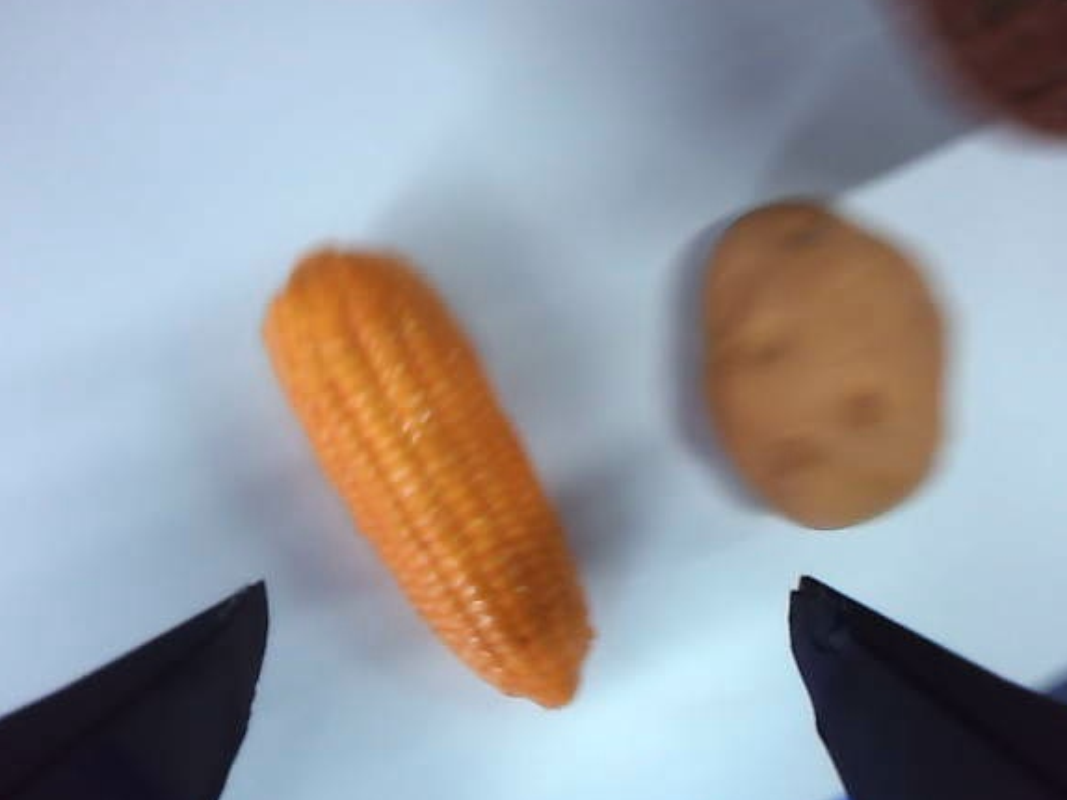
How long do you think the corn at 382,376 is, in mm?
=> approximately 135 mm
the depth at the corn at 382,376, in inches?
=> approximately 8.2 in
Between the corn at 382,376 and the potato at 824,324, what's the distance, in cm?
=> approximately 11.5 cm
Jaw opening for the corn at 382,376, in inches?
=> approximately 1.8 in
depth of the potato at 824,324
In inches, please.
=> approximately 8.7 in
